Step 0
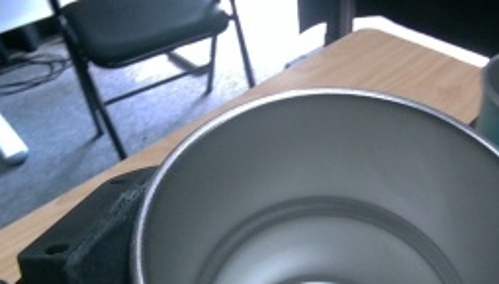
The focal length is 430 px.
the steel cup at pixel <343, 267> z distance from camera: 0.12 m
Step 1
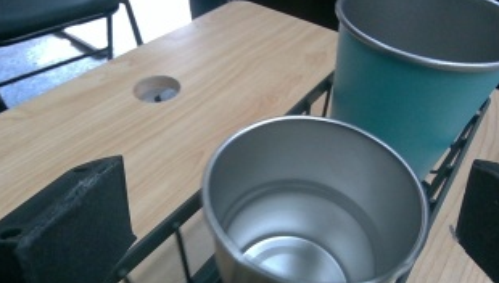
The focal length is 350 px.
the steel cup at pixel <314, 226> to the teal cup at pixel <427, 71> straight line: 0.10 m
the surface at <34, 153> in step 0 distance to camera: 1.51 m
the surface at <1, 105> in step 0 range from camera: 1.77 m
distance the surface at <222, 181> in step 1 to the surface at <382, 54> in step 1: 0.08 m
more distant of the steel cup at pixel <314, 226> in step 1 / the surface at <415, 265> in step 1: the surface at <415, 265> in step 1
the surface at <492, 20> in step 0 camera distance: 1.16 m
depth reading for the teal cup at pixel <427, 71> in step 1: 0.13 m
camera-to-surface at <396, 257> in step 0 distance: 0.11 m
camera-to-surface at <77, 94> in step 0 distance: 1.76 m
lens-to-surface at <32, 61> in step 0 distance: 2.01 m
